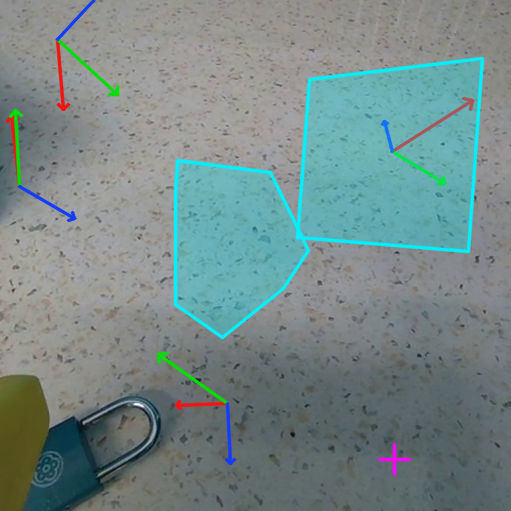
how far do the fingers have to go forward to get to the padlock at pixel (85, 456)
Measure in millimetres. 30 mm
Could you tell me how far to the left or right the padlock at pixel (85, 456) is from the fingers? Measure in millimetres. 60 mm left
